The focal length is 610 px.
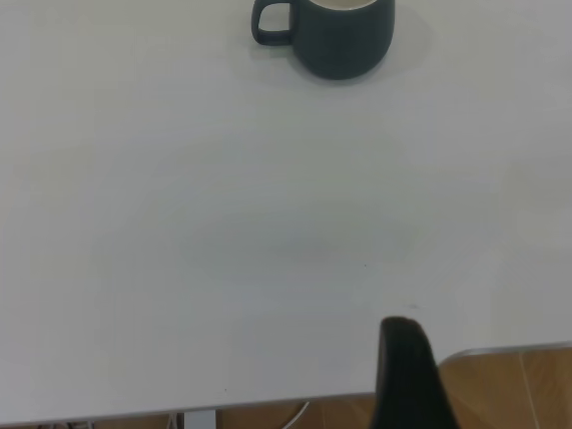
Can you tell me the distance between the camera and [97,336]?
1.529ft

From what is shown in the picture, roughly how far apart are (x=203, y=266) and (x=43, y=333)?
0.129m

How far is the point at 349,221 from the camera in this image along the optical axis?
19.46 inches

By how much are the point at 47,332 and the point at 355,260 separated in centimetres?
24.1

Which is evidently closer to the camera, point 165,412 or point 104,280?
point 165,412

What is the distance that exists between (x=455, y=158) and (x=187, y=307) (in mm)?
250

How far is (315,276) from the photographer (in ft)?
1.561

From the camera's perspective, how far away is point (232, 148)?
529mm

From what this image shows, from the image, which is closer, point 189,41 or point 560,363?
point 189,41

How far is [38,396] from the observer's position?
1.477 feet

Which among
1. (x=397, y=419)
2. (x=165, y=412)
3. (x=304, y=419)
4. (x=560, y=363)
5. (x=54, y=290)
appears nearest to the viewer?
(x=397, y=419)

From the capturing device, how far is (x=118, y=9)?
0.602 meters

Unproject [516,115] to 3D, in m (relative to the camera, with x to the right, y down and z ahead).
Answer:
(0.197, -0.085, 0.527)

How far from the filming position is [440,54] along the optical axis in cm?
56.0

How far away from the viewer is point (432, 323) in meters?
0.455

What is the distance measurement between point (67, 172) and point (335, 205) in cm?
22.9

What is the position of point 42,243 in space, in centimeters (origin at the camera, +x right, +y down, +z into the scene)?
(-19.6, 2.3, 50.1)

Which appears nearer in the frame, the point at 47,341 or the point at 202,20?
the point at 47,341

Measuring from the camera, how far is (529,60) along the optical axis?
552mm

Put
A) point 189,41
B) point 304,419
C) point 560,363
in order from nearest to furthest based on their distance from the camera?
point 189,41 → point 304,419 → point 560,363

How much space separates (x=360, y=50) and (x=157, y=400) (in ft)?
1.067

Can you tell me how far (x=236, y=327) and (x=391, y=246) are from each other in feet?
0.446

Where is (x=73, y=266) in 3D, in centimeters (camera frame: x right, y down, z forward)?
(-16.8, 4.1, 49.1)
